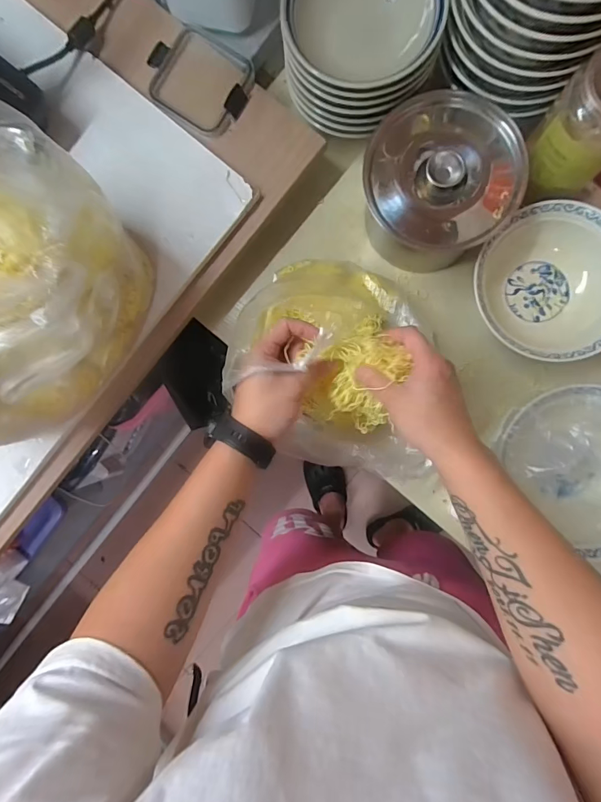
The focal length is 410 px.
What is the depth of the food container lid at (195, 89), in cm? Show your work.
Edge pixels: (151, 53), (243, 112)
Physical span ≈ 13.7 cm
Apparent span = √((243 − 151)² + (112 − 53)²) = 109 px
Depth = focal length × physical span / apparent span = 410 × 13.7 / 109 = 51.5 cm
